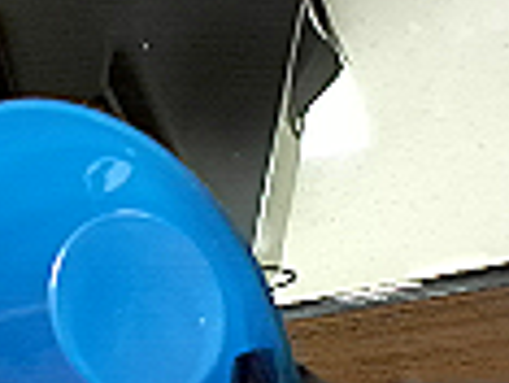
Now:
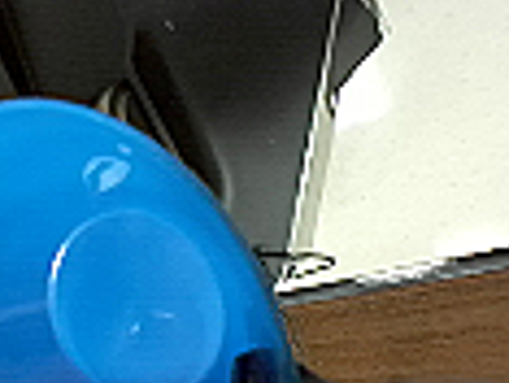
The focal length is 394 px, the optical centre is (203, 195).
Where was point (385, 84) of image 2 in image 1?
[352, 112]
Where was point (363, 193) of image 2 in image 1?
[332, 214]
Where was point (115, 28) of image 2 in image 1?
[95, 46]
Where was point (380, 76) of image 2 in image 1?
[348, 104]
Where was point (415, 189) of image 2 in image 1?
[380, 212]
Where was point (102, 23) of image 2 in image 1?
[83, 41]
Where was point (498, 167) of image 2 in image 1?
[456, 194]
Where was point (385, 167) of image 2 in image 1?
[352, 190]
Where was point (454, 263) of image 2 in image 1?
[417, 285]
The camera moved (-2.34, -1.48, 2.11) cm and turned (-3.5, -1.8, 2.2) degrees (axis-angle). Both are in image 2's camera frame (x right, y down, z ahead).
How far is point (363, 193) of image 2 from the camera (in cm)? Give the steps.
In image 1: (332, 214)
Lens distortion: small
With the camera's turn undone = (332, 214) rotated by (3.5, 1.8, -2.2) degrees = (346, 185)
Shift in x = 346 - 363 = -17 px
Pixels from centre = 346 - 203 = 143 px
Depth = (focal length * move right - pixels from centre * move ahead) / shift = (394 * (-2.34) - 143 * 2.11) / (-17) = (-921.96 - 301.73) / (-17) = -1223.69 / (-17) = 72.0 cm
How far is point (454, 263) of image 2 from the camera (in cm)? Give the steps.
In image 1: (417, 285)
Lens distortion: small
With the camera's turn undone = (417, 285) rotated by (3.5, 1.8, -2.2) degrees = (434, 253)
Shift in x = 434 - 454 = -20 px
Pixels from centre = 434 - 203 = 231 px
Depth = (focal length * move right - pixels from centre * move ahead) / shift = (394 * (-2.34) - 231 * 2.11) / (-20) = (-921.96 - 487.41) / (-20) = -1409.37 / (-20) = 70.5 cm
